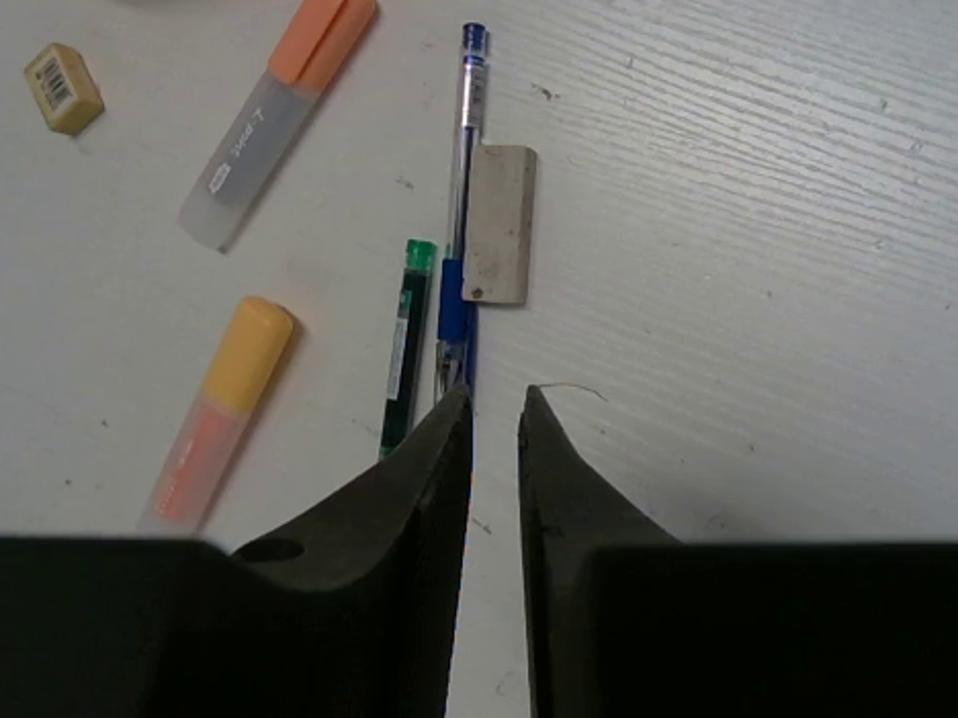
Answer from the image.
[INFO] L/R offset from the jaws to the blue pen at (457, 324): left 2.0 cm
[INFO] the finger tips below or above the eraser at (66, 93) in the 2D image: below
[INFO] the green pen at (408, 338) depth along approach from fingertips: 9.7 cm
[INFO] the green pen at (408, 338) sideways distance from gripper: left 3.8 cm
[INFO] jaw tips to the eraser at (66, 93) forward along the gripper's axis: 20.6 cm
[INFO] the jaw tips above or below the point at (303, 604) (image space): above
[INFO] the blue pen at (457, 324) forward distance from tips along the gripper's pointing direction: 9.6 cm
